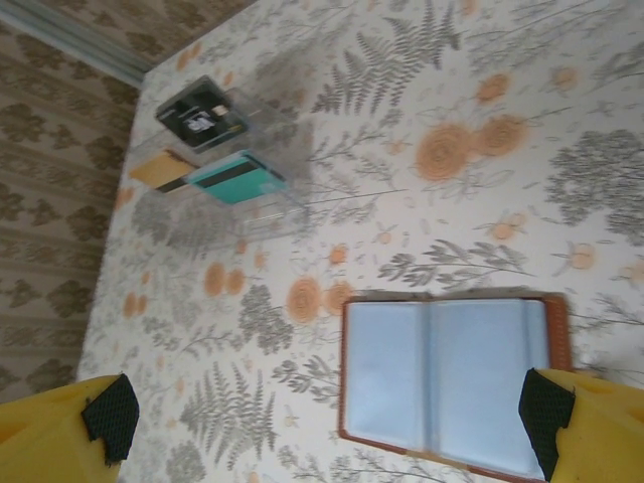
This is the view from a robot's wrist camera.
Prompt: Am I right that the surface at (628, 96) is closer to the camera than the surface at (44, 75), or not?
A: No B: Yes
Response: B

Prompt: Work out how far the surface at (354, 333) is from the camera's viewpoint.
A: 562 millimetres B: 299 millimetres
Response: B

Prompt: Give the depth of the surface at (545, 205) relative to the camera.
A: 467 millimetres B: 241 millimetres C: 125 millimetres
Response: B

